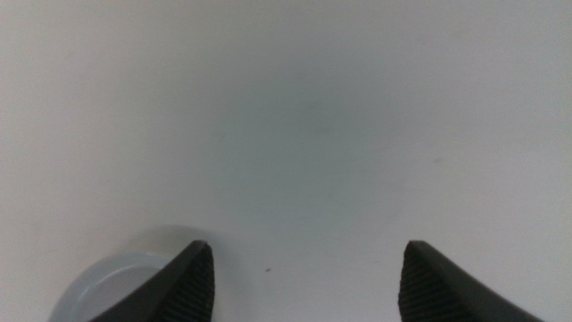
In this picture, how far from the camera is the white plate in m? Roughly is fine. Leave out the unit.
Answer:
0.42
